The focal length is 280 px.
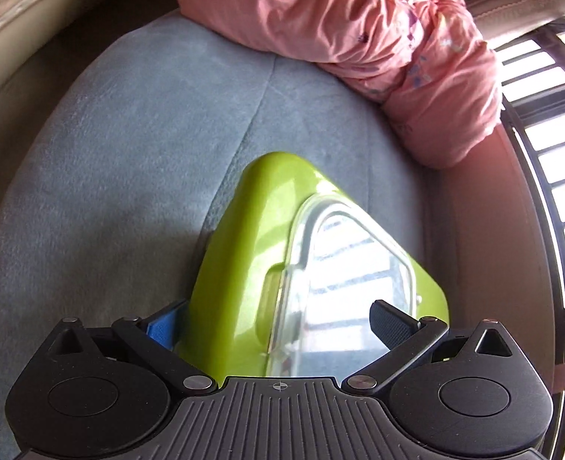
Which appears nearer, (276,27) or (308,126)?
(276,27)

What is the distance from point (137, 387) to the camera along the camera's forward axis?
0.181 ft

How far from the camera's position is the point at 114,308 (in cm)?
19.7

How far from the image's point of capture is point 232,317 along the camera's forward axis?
0.365 feet

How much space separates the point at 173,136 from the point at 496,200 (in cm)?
77.9

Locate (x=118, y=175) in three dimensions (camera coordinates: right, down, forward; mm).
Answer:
(-149, -50, 221)

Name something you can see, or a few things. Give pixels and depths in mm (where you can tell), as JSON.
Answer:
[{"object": "green box", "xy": [234, 256], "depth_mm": 121}, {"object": "grey-blue cushion", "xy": [122, 166], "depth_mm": 225}, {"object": "crumpled pink garment", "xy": [390, 43], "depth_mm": 370}, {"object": "clear lid", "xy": [338, 279]}]

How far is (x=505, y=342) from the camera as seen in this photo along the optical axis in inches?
2.65

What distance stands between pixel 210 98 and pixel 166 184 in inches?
5.74

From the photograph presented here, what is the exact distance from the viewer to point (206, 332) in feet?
0.36

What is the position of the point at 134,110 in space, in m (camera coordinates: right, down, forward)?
(-0.153, -0.125, 0.243)

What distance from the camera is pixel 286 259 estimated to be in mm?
135

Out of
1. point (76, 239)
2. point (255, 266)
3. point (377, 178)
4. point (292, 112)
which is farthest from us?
point (377, 178)

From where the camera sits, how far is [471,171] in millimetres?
696

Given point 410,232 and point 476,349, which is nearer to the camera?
point 476,349

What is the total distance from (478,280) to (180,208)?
68.9cm

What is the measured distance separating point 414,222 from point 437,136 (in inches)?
9.32

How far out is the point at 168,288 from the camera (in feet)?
0.78
